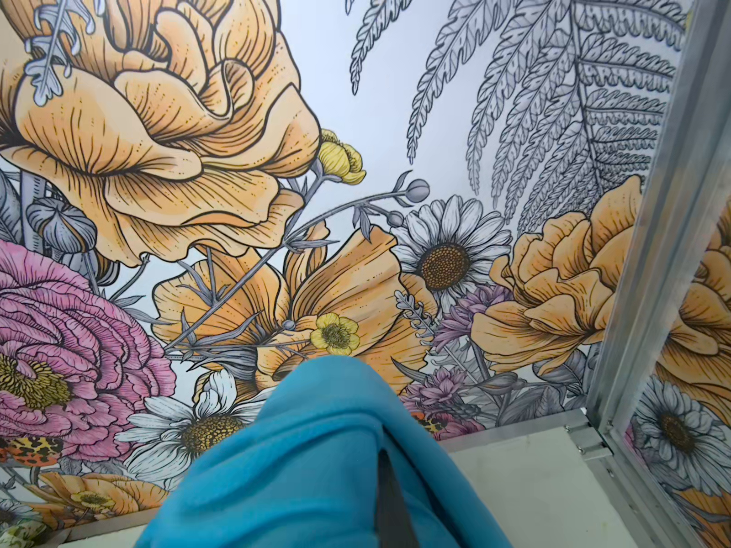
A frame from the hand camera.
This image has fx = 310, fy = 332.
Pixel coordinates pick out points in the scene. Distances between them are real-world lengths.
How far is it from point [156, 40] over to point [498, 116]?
25.3 centimeters
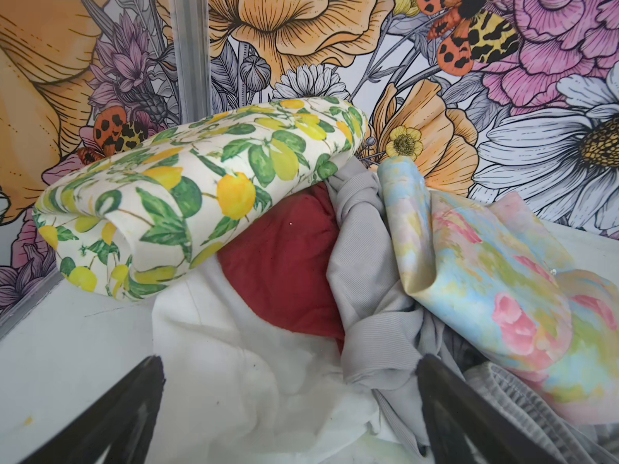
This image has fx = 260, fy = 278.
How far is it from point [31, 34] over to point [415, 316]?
35.3 centimeters
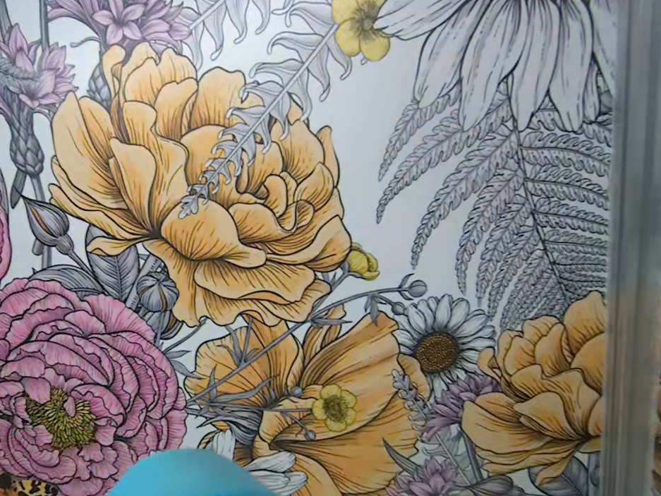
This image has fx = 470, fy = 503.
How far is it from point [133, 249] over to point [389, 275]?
30.8 centimeters
